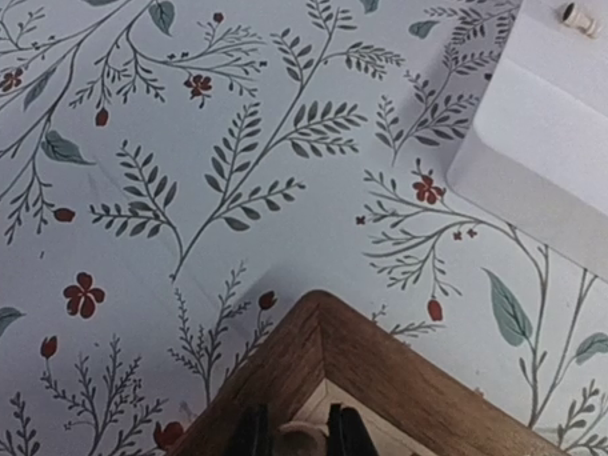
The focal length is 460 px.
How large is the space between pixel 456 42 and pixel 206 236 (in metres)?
0.170

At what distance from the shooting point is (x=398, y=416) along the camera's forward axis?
121 millimetres

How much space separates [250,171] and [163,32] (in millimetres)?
100

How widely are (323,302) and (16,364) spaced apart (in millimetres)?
115

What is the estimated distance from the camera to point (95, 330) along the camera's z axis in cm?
14.9

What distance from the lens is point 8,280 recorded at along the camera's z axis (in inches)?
6.04

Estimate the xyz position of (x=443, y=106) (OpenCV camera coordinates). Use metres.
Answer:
(0.067, -0.057, 0.204)

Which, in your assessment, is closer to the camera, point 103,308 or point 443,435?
point 443,435

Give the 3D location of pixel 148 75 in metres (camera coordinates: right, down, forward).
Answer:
(-0.075, -0.073, 0.201)

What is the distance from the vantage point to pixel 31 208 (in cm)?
16.7

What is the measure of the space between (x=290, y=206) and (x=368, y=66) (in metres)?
0.087

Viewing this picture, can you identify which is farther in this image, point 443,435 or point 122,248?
point 122,248

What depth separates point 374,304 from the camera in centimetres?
16.1

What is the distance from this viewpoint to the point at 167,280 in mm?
160

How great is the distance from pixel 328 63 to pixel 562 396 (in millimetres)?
181

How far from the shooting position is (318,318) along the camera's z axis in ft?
0.435

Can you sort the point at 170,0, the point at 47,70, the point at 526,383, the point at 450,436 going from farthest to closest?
1. the point at 170,0
2. the point at 47,70
3. the point at 526,383
4. the point at 450,436

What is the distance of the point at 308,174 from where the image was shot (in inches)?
7.19

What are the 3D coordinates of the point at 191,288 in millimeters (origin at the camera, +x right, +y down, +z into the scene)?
(-40, 22, 159)

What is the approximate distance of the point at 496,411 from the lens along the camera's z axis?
0.123 meters

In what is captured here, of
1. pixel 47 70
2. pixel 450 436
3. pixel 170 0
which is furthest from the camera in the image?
pixel 170 0

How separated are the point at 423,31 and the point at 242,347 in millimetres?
187

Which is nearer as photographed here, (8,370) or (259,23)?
(8,370)
